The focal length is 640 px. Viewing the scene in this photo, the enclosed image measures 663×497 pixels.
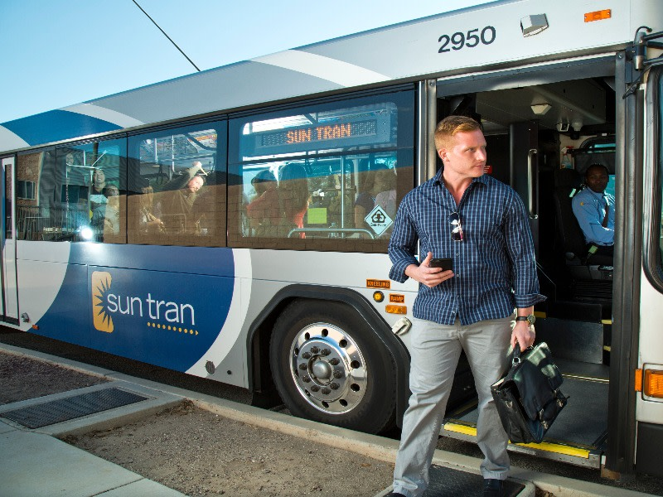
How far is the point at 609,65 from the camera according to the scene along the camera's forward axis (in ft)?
10.7

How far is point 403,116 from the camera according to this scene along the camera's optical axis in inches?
158

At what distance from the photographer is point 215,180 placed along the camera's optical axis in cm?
520

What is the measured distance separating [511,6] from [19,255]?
6467 millimetres

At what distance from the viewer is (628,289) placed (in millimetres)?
3182

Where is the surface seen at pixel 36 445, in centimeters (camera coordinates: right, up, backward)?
(-187, -125, -405)

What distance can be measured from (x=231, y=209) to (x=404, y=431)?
2.60m

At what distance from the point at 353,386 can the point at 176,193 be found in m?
2.36

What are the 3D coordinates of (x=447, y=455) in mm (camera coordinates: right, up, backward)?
(671, -1201, -3717)

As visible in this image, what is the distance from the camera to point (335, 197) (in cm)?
443

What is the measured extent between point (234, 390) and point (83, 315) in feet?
6.26

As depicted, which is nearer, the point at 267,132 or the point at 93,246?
the point at 267,132

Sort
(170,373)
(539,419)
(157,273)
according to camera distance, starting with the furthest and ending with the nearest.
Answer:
1. (170,373)
2. (157,273)
3. (539,419)

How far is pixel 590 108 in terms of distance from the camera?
18.2ft

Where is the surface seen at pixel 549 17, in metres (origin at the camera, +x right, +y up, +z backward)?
(1.16, 1.22, -3.39)

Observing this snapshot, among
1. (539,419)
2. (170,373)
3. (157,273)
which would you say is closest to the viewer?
(539,419)

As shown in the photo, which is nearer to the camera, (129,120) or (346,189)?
(346,189)

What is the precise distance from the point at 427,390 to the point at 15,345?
23.0 feet

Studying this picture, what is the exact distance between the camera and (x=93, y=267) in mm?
6426

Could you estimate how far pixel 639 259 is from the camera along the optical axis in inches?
125

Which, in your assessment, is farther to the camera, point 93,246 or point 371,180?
point 93,246

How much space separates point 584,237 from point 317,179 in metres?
3.01

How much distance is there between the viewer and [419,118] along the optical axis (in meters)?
3.92
